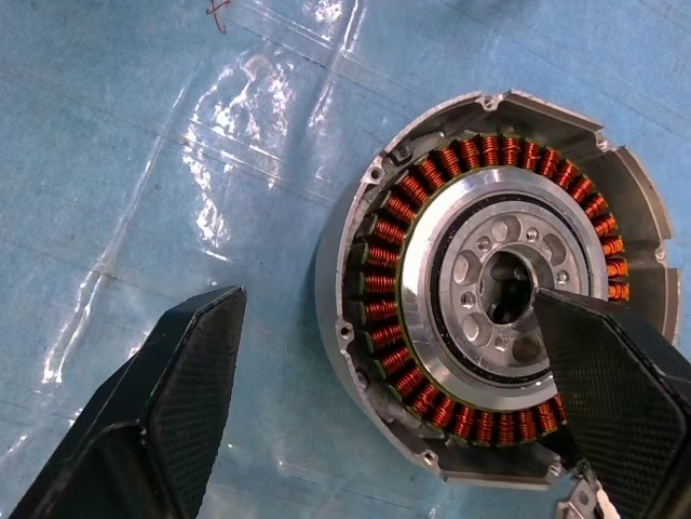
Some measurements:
So how far away from us is pixel column 240, row 90 in this picture? ~121 millimeters
Report the depth value at pixel column 275, row 484. ~119 millimeters
What's the camera depth reading for pixel column 396, row 274? ~104 millimeters
Looking at this photo, what's the depth of pixel column 547, row 254? ~111 millimeters
what depth is pixel column 601, row 167 at ~121 millimeters
Could you estimate how far pixel column 484, row 230 is from the camera? ~105 millimeters
Estimate the true distance between pixel column 396, row 274 and pixel column 547, row 254. ~42 millimeters
